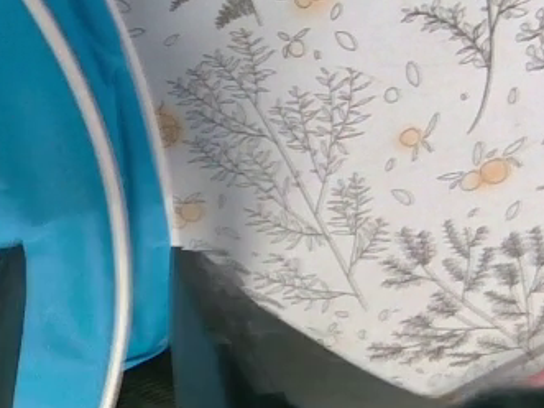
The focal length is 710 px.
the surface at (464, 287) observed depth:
14.4 inches
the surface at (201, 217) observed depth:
12.6 inches
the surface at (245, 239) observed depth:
13.0 inches
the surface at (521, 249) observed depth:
14.1 inches
